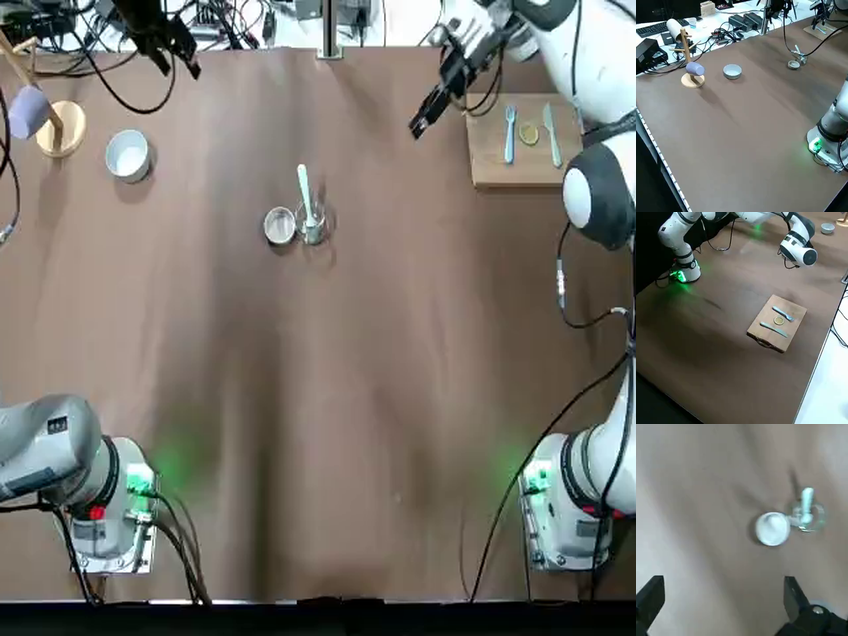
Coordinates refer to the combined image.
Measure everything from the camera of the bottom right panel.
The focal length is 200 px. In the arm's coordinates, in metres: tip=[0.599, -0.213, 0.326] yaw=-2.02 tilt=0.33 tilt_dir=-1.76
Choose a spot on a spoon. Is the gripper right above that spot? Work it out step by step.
Spoon: at (806, 497)
Going straight down, the gripper lands at: (690, 529)
Gap right in the image ≈ 0.236 m
Gap up in the image ≈ 0.072 m
Image right, in the arm's axes = (cos(yaw), sin(yaw)) = (cos(-2.02), sin(-2.02)) = (-0.434, -0.901)
Image up, in the arm's axes = (-sin(yaw), cos(yaw)) = (0.901, -0.434)
Move = gap right × image right + gap up × image up = 0.236 × (-0.434, -0.901) + 0.072 × (0.901, -0.434) = (-0.038, -0.244) m
Goal = tip + move = (0.599, -0.213) + (-0.038, -0.244) = (0.561, -0.457) m
Distance to move = √((-0.038)² + (-0.244)²) = 0.247 m
Lined up (within 0.02 m)? 0.247 ≥ 0.02, so no
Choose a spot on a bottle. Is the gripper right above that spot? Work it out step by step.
Bottle: at (808, 516)
Going straight down, the gripper lands at: (690, 529)
Gap right in the image ≈ 0.284 m
Gap up in the image ≈ 0.028 m
Image right, in the arm's axes = (cos(yaw), sin(yaw)) = (cos(-2.02), sin(-2.02)) = (-0.434, -0.901)
Image up, in the arm's axes = (-sin(yaw), cos(yaw)) = (0.901, -0.434)
Move = gap right × image right + gap up × image up = 0.284 × (-0.434, -0.901) + 0.028 × (0.901, -0.434) = (-0.098, -0.268) m
Goal = tip + move = (0.599, -0.213) + (-0.098, -0.268) = (0.501, -0.481) m
Distance to move = √((-0.098)² + (-0.268)²) = 0.285 m
Lined up (within 0.02 m)? 0.285 ≥ 0.02, so no
